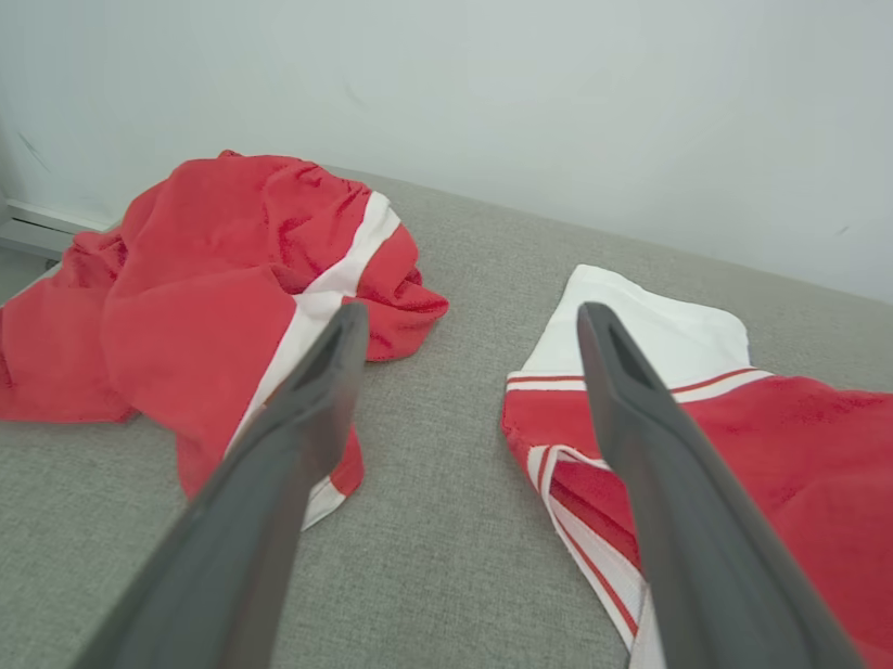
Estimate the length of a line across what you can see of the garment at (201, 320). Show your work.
Physical size: about 19.0 cm
Edge pixels: (46, 421), (387, 200)
Size in pixels = sqrt((387 - 46)^2 + (421 - 200)^2) = 406 px
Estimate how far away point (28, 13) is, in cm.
57.0
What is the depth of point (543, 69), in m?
0.52
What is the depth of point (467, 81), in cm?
53.5
